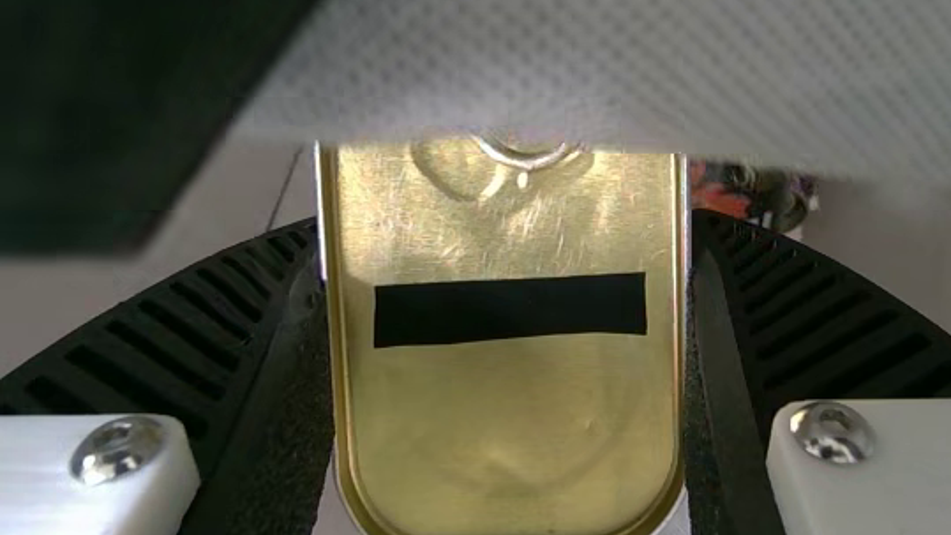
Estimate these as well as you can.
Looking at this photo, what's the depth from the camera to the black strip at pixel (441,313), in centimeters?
I'd estimate 10.4 centimeters.

